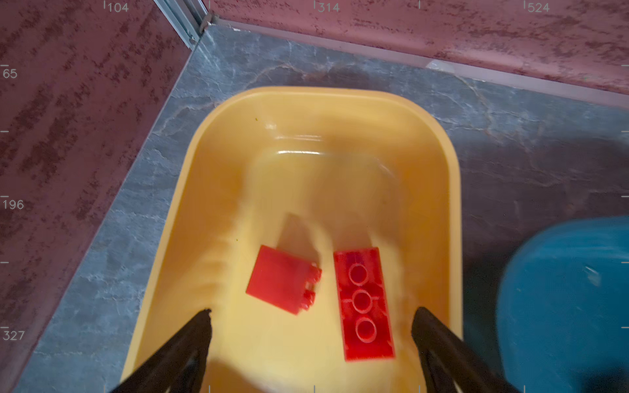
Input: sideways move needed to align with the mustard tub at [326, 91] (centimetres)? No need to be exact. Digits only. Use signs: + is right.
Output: 1
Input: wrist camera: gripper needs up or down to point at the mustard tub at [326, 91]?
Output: up
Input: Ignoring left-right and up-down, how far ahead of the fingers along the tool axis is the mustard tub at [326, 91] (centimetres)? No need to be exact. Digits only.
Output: 9
